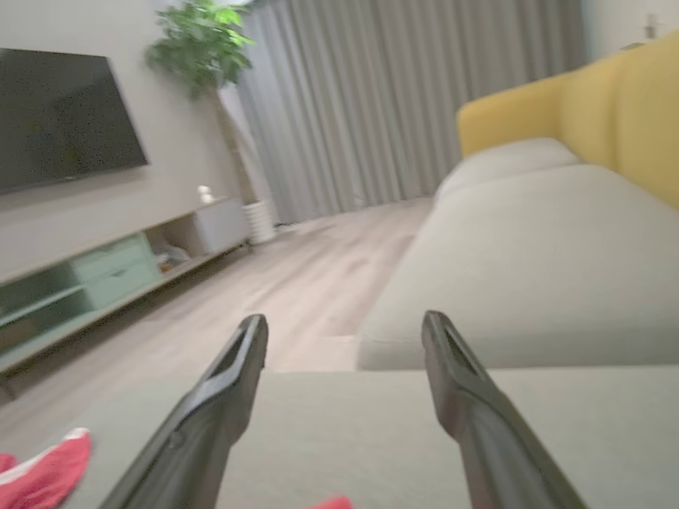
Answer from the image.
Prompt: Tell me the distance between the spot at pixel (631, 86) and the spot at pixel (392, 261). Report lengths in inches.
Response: approx. 46.1 in

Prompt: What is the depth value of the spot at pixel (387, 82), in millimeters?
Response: approx. 3546 mm

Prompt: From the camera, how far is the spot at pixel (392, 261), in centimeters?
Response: approx. 200.6 cm

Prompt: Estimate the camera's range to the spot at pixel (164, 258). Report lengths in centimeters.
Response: approx. 265.0 cm

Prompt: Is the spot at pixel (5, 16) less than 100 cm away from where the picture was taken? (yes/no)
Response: no

